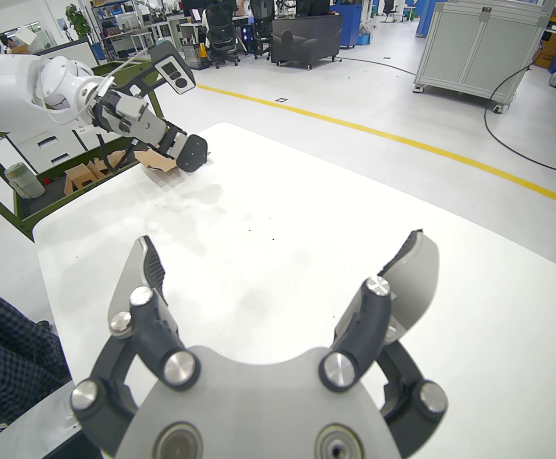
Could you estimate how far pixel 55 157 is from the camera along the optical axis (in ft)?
3.74

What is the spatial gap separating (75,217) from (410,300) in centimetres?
61.9

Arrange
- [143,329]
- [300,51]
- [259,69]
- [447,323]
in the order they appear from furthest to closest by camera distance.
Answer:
[259,69], [300,51], [447,323], [143,329]

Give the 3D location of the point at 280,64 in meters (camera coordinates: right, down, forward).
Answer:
(0.039, -2.884, 3.515)

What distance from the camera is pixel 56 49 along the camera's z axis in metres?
0.93

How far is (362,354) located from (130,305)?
80 millimetres

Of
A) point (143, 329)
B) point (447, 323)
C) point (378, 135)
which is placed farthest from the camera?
point (378, 135)

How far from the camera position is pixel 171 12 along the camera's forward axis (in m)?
3.78

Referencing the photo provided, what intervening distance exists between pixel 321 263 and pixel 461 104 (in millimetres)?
3153

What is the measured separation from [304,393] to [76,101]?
42.9 centimetres

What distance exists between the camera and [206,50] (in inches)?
138.20

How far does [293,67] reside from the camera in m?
3.34

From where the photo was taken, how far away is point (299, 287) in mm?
321

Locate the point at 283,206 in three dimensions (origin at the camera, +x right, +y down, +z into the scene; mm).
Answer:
(9, -47, 429)

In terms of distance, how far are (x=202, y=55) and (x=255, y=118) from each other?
104.96 inches

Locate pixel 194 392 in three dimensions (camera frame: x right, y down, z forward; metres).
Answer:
(-0.022, 0.043, 0.053)

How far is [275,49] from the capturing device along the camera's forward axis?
3.19 m

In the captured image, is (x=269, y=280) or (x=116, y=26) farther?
(x=116, y=26)

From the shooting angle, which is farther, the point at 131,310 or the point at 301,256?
the point at 301,256

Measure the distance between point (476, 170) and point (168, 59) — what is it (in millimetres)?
1982

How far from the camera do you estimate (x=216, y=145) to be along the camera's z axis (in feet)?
1.95

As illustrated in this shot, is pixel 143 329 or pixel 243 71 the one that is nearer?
pixel 143 329

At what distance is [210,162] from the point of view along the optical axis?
0.54 metres
